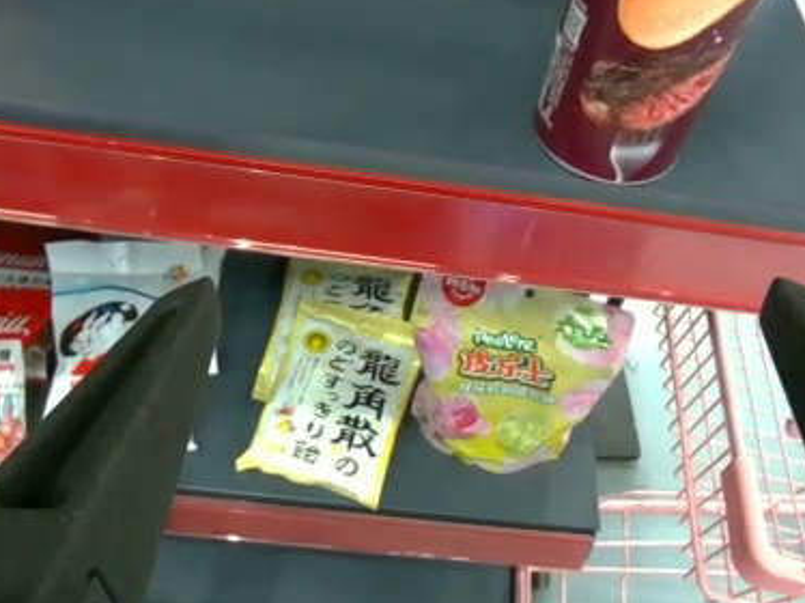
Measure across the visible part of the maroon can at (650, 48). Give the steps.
True span ≈ 6.2 cm
Edges: (562, 24), (724, 68)
Span in the image = sqrt((724 - 562)^2 + (68 - 24)^2) = 168 px
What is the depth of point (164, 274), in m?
0.691
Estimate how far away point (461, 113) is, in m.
0.314
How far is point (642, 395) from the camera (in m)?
1.249
